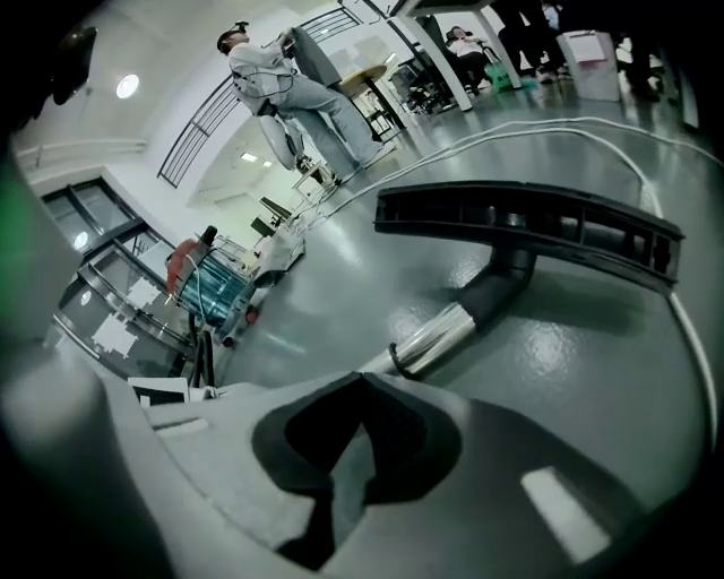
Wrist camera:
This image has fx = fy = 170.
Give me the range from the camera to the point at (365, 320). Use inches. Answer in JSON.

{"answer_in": 9.1}

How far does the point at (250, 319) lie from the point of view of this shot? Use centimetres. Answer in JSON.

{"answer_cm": 60.0}

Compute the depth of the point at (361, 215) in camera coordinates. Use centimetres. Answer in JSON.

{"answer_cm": 49.8}

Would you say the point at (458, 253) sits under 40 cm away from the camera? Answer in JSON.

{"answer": true}

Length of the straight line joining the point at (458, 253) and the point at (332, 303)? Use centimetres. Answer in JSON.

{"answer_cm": 22.6}

